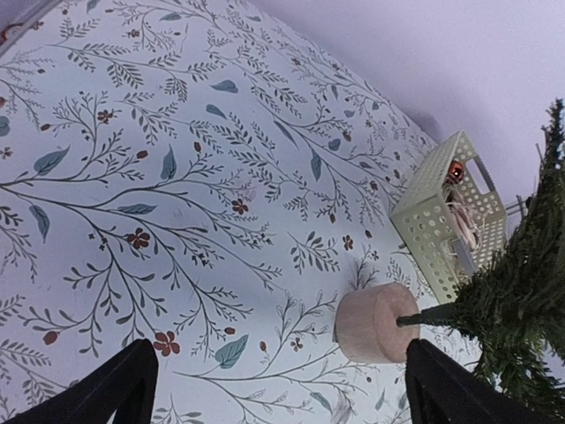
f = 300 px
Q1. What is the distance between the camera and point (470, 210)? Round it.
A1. about 20 inches

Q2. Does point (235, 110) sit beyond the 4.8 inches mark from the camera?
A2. yes

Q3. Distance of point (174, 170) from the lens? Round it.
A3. about 9 inches

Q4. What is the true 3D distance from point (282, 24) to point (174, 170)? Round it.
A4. about 13 inches

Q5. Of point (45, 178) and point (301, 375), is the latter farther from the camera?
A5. yes

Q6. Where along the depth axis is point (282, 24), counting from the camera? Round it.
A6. about 16 inches

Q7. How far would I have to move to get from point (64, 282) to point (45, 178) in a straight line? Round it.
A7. about 3 inches

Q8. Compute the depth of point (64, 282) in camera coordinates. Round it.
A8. about 6 inches

